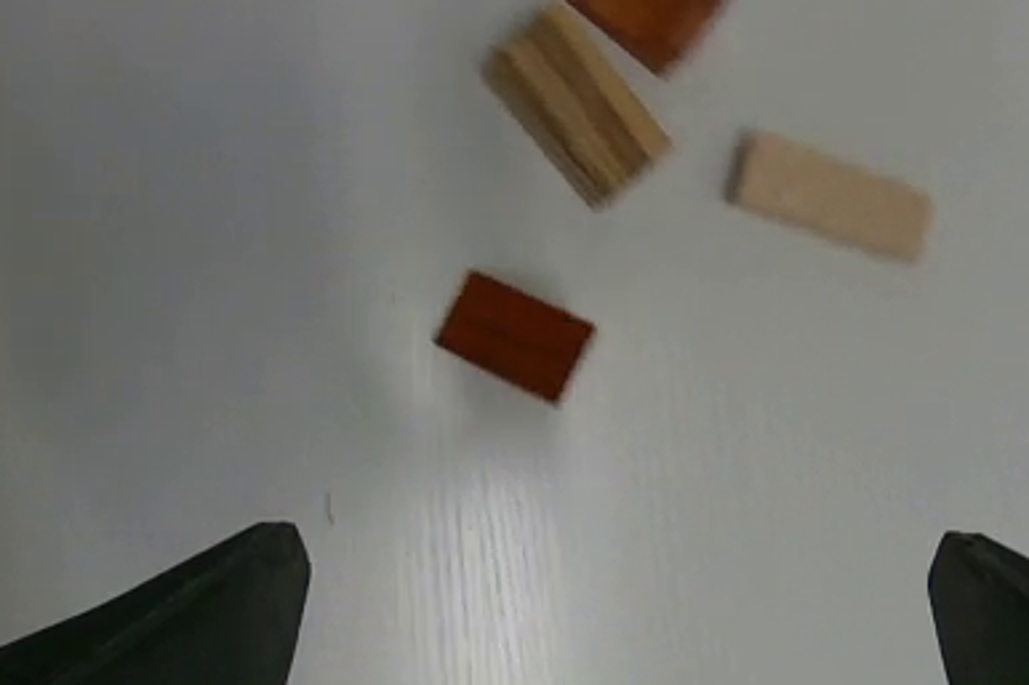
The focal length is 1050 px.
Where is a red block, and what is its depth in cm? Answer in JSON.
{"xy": [515, 334], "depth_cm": 35.0}
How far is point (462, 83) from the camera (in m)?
0.356
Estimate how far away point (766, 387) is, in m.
0.391
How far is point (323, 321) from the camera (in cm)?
35.2
